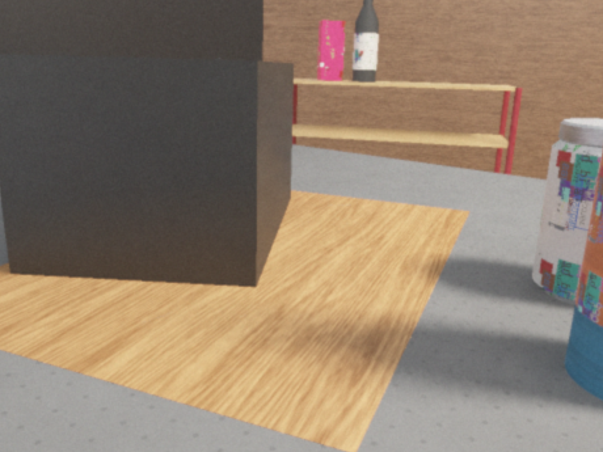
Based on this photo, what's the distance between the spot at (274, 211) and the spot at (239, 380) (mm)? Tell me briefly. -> About 250 millimetres, straight-line.
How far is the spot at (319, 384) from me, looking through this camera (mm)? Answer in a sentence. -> It's about 301 millimetres away.
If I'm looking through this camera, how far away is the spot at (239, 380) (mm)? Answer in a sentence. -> The camera is 302 millimetres from the spot at (239, 380).
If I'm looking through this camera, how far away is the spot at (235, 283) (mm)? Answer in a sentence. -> I'd estimate 429 millimetres.
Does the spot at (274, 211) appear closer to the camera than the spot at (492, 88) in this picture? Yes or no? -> Yes.
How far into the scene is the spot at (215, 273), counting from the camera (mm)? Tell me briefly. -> About 428 millimetres.
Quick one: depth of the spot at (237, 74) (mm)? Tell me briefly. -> About 384 millimetres from the camera.
